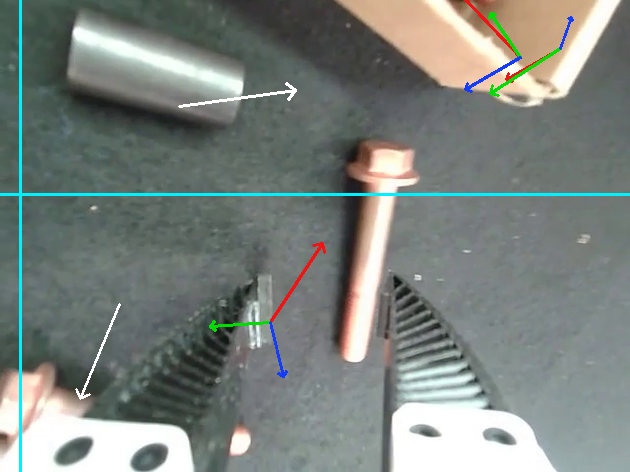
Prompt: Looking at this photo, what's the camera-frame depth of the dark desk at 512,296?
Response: around 17.1 centimetres

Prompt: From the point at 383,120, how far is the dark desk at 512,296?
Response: around 8.9 centimetres

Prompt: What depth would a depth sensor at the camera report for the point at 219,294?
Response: around 12.9 centimetres

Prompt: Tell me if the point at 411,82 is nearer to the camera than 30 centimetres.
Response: yes

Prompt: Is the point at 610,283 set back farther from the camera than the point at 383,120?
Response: yes

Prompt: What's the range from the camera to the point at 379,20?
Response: around 11.7 centimetres

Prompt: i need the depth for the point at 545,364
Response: around 18.9 centimetres

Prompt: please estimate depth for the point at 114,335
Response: around 12.3 centimetres

